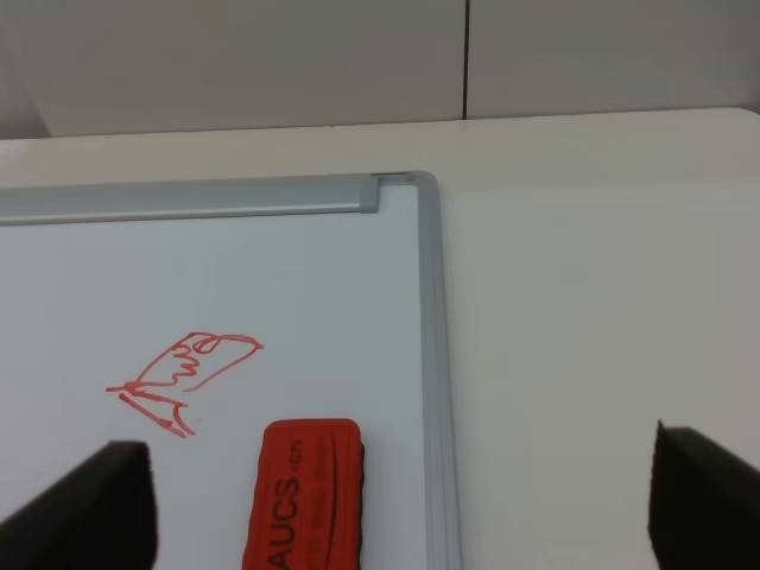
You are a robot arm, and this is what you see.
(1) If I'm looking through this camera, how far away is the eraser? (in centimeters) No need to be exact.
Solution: approximately 38 cm
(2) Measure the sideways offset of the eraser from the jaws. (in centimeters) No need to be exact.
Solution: left 4 cm
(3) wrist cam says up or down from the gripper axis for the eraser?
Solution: down
